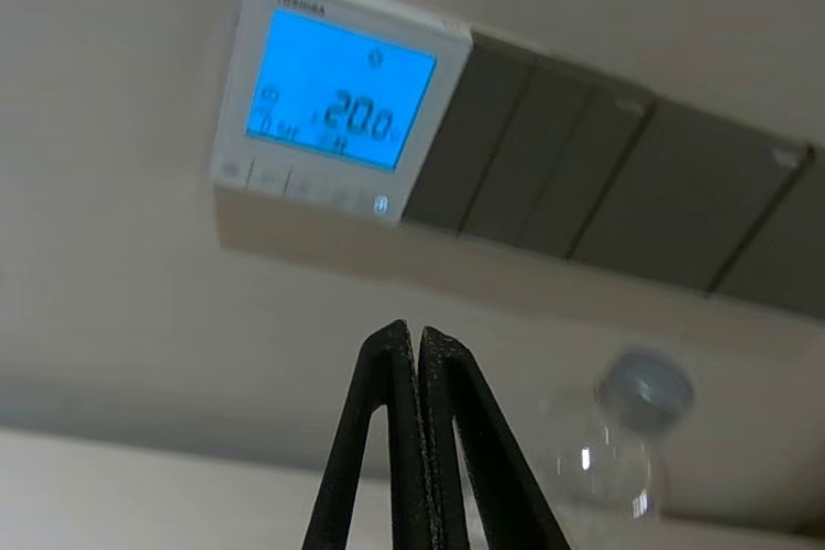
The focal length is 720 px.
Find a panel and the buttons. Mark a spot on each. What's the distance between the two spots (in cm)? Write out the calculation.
Panel: at (338, 99), depth ≈ 28.6 cm
Buttons: at (312, 187), depth ≈ 31.0 cm
Offset in the image plane ≈ 3.1 cm
Depth offset = 31.0 - 28.6 = 2.4 cm
Total distance = √(offset in the image plane² + depth offset²) = √(3.1² + 2.4²) = 3.9 cm
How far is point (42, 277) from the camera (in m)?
0.355
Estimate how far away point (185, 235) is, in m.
0.343
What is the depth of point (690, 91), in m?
0.305
